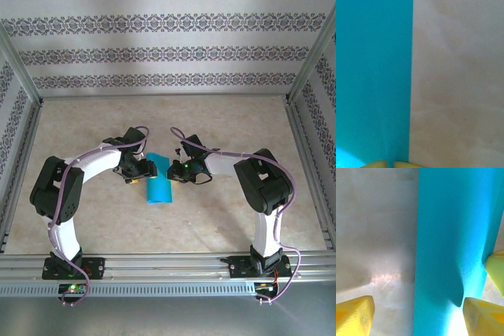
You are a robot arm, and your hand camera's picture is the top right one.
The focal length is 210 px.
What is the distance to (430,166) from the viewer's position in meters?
0.081

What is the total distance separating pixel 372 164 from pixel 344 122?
0.93 inches

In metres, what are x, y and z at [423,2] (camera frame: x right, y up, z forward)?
(0.001, 0.025, 0.068)

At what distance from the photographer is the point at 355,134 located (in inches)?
3.60

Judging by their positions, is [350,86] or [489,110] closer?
[489,110]

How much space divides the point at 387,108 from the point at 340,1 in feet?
0.144

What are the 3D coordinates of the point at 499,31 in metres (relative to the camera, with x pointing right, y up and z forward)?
(0.021, 0.014, 0.059)

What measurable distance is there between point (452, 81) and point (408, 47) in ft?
0.062

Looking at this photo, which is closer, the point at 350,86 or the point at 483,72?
the point at 483,72

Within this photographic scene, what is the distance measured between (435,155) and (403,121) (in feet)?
0.056

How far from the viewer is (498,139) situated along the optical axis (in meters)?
0.066

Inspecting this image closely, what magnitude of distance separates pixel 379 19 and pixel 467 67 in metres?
0.034

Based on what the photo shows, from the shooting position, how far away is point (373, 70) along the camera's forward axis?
8.0cm

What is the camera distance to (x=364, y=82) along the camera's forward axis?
83 millimetres

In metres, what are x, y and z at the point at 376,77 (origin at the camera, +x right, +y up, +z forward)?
(-0.017, 0.003, 0.081)

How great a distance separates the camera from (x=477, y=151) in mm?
70

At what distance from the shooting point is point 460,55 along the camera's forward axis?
6.6 cm

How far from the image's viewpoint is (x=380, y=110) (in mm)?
84

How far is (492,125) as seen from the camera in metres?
0.066
